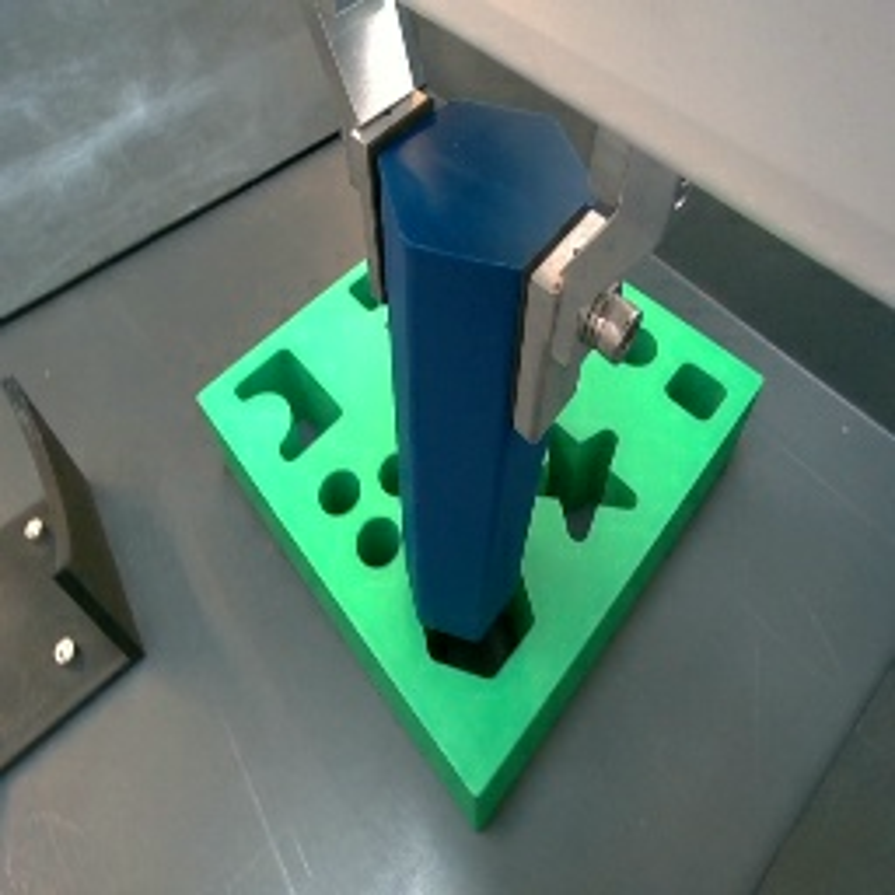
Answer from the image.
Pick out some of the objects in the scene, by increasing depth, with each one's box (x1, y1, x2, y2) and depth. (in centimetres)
1. black metal bracket: [0, 378, 143, 773], 29.9 cm
2. green shape sorting block: [199, 266, 762, 829], 36.2 cm

